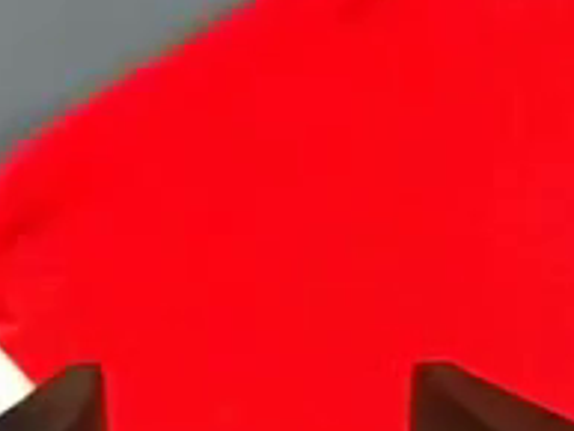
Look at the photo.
Pixel (x=432, y=245) — depth? 18.6 cm
Would you say pixel (x=417, y=310) sits under 9 cm away from the camera? Answer yes or no. No
Where along the depth axis is pixel (x=545, y=364), counting from the camera? 20.8 cm
Find the distance between pixel (x=260, y=325) and the camera. 18.2 cm
Report the depth value at pixel (x=379, y=123). 17.6 cm
What's the depth of pixel (x=343, y=367) in this frame? 19.0 cm
How far from the camera would you say pixel (x=495, y=120) is? 18.1 cm
